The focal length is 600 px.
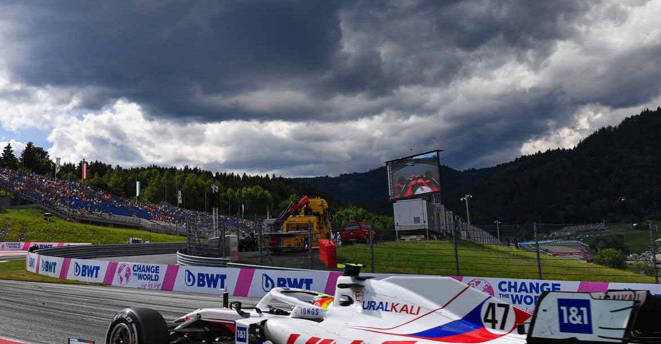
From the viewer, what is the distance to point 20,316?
38.5 ft

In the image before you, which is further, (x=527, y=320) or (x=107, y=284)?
(x=107, y=284)

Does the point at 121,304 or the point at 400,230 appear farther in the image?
the point at 400,230

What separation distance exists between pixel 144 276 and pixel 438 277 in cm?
1915

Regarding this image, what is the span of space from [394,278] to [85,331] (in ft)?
21.4

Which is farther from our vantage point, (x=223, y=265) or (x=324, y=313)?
(x=223, y=265)

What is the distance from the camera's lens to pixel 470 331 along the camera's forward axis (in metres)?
5.27

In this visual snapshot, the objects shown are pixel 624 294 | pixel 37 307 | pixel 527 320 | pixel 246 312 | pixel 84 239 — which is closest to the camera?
pixel 624 294

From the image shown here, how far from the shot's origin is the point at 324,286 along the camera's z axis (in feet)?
60.0

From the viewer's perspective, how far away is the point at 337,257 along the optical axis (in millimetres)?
32767

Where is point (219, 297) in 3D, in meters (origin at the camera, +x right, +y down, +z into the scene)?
(-3.47, 3.89, 18.60)

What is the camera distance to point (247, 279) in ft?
65.2

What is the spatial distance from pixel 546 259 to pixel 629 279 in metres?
7.97

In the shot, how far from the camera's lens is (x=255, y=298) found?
1916 centimetres

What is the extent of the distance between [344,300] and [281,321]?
0.67 meters

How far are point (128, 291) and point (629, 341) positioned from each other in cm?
1788

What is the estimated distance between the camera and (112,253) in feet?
134

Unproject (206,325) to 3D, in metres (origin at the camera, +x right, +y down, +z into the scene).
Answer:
(-1.44, 1.76, 6.91)

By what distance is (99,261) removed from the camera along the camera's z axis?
24.6 meters

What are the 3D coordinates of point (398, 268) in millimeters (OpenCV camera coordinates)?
(2693, 3904, 25158)

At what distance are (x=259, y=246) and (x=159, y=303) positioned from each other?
6.54 meters

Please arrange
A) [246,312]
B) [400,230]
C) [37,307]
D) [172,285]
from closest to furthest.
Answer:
[246,312]
[37,307]
[172,285]
[400,230]

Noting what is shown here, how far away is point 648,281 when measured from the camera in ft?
55.3
